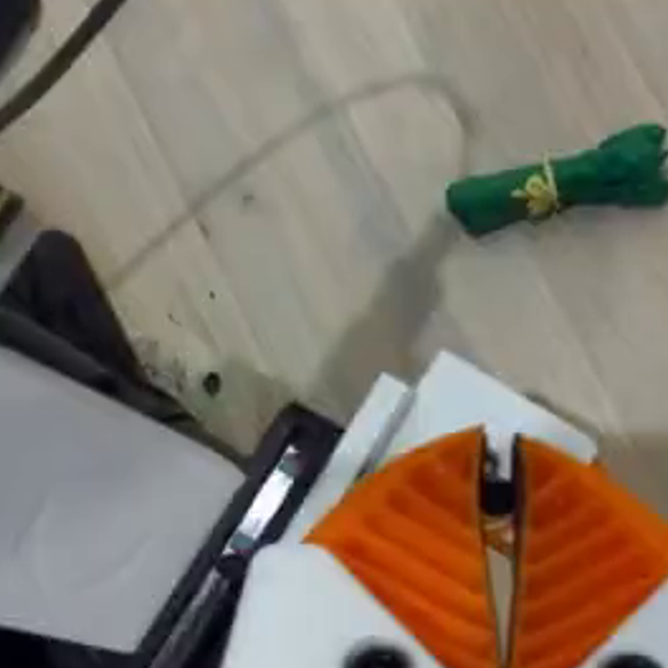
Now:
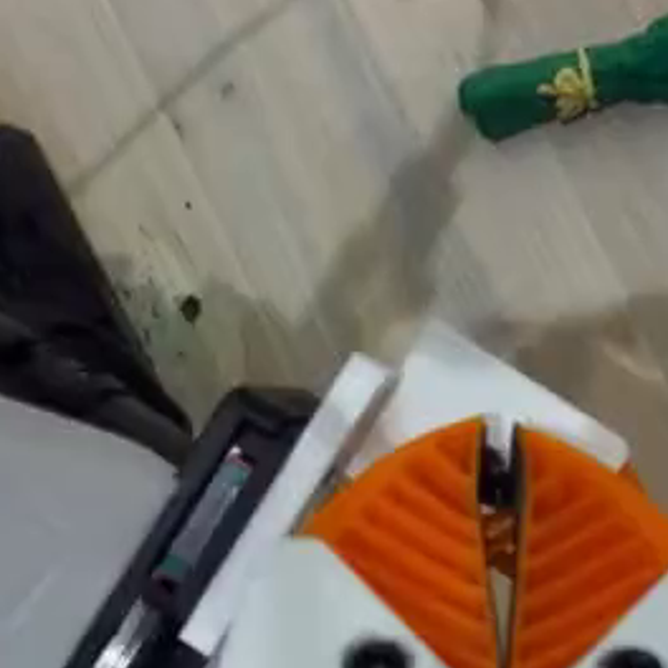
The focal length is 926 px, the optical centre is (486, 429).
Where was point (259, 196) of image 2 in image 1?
[274, 286]
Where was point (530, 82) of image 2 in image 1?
[504, 187]
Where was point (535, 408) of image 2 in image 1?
[532, 419]
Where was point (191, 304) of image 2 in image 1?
[212, 380]
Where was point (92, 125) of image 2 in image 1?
[129, 229]
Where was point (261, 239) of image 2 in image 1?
[276, 322]
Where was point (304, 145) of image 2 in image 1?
[314, 243]
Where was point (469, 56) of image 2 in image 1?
[452, 170]
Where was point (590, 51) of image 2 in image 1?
[553, 163]
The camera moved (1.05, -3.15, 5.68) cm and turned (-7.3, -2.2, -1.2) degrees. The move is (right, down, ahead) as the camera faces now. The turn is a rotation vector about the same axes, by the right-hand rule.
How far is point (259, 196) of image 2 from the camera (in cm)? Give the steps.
Same point in image 1: (274, 286)
Lens distortion: small
Without the rotation = (274, 286) rotated by (7.3, 2.2, 1.2) degrees = (310, 160)
Parallax in x = 310 − 259 = 51 px
Pixels from centre = 310 − 486 = -176 px
Depth = (focal length × move right − pixels from centre × move ahead) / parallax = (926 × 1.05 − (-176) × 5.68) / 51 = (972.3 − (-999.68)) / 51 = 1971.98 / 51 = 38.7 cm
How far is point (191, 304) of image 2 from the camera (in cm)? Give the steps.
Same point in image 1: (212, 380)
Lens distortion: small
Without the rotation = (212, 380) rotated by (7.3, 2.2, 1.2) degrees = (249, 256)
Parallax in x = 249 − 191 = 58 px
Pixels from centre = 249 − 486 = -237 px
Depth = (focal length × move right − pixels from centre × move ahead) / parallax = (926 × 1.05 − (-237) × 5.68) / 58 = (972.3 − (-1346.16)) / 58 = 2318.46 / 58 = 40.0 cm
